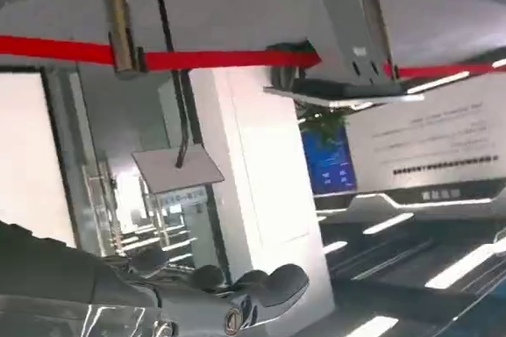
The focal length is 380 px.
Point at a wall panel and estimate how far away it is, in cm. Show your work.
Location: (450, 138)
Edge pixels: (440, 87), (456, 181)
Size in the image = sqrt((456 - 440)^2 + (181 - 87)^2) = 95 px
Physical size: about 169.3 cm
Depth = focal length * physical size / size in the image = 380 * 169.3 / 95 = 677.2 cm
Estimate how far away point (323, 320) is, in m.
3.865
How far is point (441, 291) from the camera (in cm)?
376.6
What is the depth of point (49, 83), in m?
2.958
